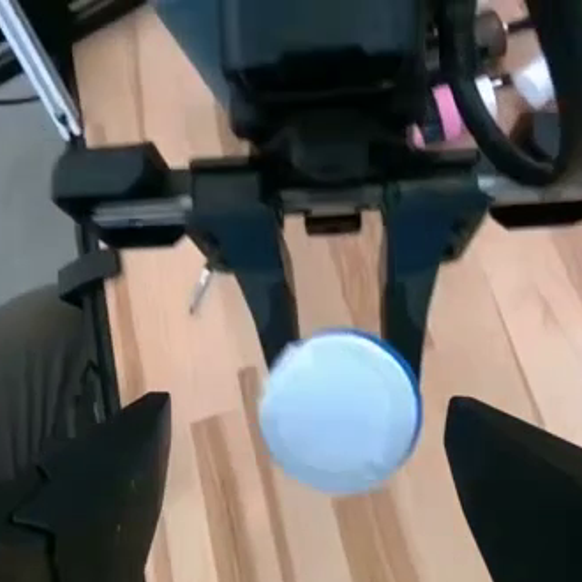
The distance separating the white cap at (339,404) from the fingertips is 1.1 centimeters.
